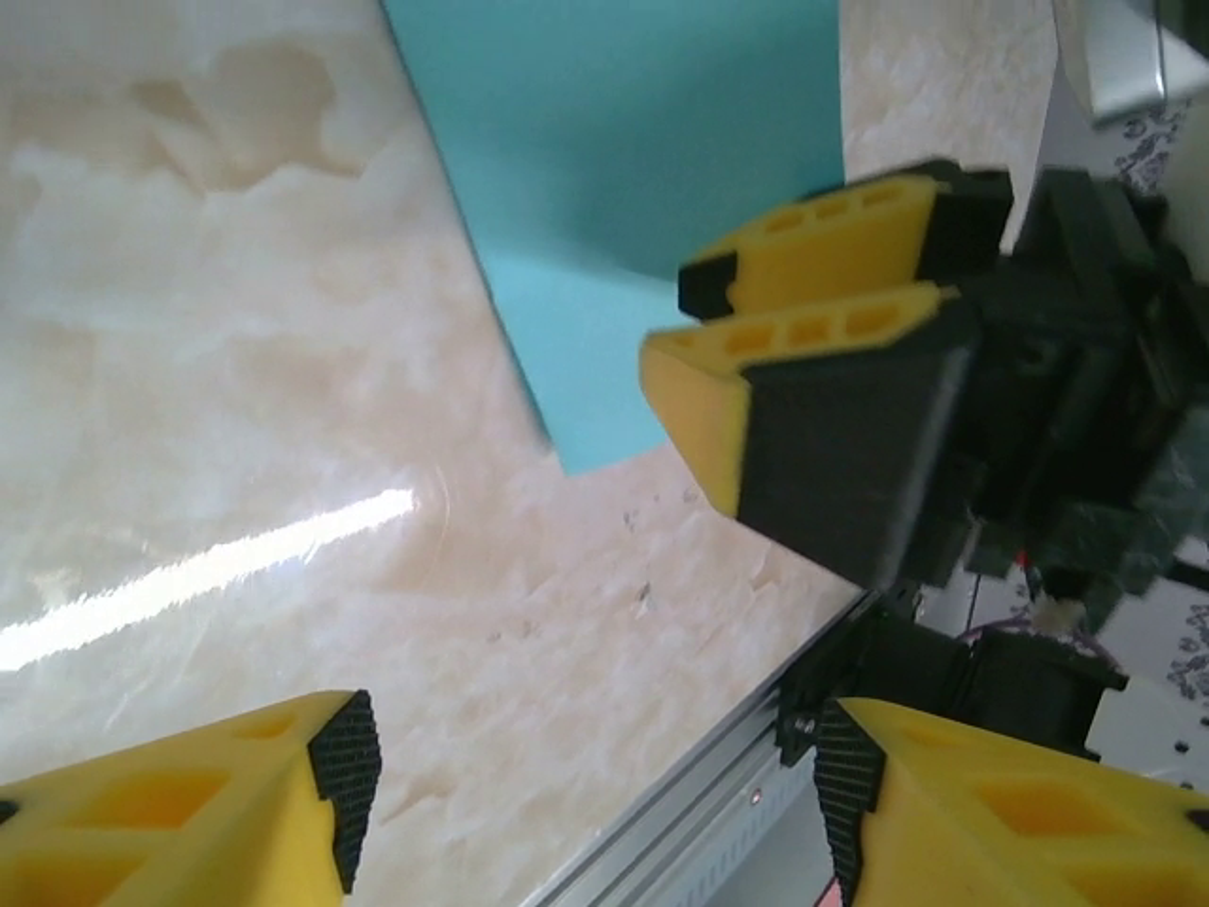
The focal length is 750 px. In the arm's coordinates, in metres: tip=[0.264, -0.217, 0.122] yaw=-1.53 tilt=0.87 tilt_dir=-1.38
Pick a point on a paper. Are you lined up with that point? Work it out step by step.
Paper: at (552, 118)
Spot straight below the gripper: (218, 506)
Error right in the picture ≈ 0.096 m
Error up in the picture ≈ 0.084 m
Picture right, in the arm's axes = (cos(yaw), sin(yaw)) = (cos(-1.53), sin(-1.53)) = (0.041, -0.999)
Picture up, in the arm's axes = (-sin(yaw), cos(yaw)) = (0.999, 0.041)
Move = error right × picture right + error up × picture up = 0.096 × (0.041, -0.999) + 0.084 × (0.999, 0.041) = (0.088, -0.092) m
New position = tip + move = (0.264, -0.217) + (0.088, -0.092) = (0.352, -0.309) m
Length of the move = √(0.088² + (-0.092)²) = 0.127 m
Lined up (within 0.02 m)? 0.127 ≥ 0.02, so no
